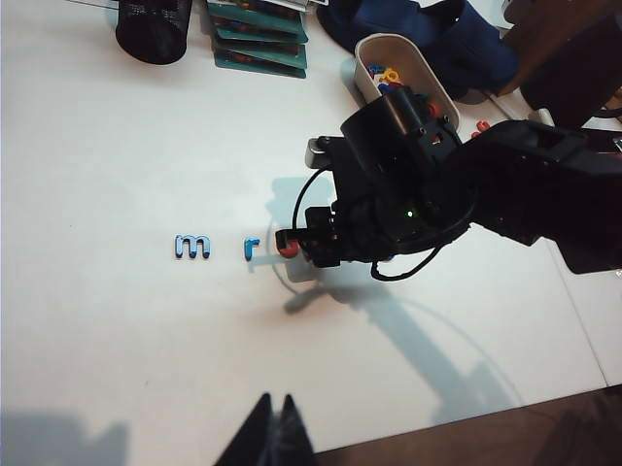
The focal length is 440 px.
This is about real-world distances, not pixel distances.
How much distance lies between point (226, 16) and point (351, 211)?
0.350 metres

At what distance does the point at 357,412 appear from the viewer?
1.459 feet

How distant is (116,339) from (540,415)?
1.400m

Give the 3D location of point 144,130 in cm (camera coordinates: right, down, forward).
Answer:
(-19.8, -11.7, 50.1)

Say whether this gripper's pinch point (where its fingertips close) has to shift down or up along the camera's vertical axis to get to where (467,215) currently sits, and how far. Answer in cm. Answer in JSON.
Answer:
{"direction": "up", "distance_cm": 5.0}

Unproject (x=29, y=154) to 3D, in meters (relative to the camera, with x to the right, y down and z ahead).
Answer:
(-0.288, -0.079, 0.441)

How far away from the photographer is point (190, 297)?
1.430ft

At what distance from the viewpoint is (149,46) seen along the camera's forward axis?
1.769 feet

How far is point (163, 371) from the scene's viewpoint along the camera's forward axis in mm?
397

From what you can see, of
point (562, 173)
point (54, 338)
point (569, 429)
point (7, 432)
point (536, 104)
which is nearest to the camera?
point (562, 173)

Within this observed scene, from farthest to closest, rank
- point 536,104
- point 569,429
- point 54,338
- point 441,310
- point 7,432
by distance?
point 569,429, point 536,104, point 441,310, point 54,338, point 7,432

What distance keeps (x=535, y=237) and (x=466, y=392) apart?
0.298 m

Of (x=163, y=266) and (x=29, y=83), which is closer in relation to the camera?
(x=163, y=266)

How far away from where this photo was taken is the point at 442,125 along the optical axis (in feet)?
1.050

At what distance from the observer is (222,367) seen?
0.417 m

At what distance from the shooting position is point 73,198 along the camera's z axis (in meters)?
0.437

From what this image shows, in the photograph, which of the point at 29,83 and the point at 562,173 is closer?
the point at 562,173

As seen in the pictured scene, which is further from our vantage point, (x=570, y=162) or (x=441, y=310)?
(x=441, y=310)

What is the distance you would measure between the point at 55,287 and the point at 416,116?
341mm

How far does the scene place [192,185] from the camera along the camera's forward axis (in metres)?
0.492

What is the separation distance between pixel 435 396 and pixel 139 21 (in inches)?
21.53

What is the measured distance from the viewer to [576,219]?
9.53 inches

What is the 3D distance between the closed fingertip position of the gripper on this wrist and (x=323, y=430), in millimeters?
362

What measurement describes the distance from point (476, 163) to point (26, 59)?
49.4 cm

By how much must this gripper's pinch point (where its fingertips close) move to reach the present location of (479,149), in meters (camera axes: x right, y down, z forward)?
(0.107, -0.089, 0.176)

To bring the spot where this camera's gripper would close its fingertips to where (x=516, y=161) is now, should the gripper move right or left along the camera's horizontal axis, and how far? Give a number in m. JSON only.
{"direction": "right", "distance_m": 0.123}

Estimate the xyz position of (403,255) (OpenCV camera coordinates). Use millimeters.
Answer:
(107, 27, 557)
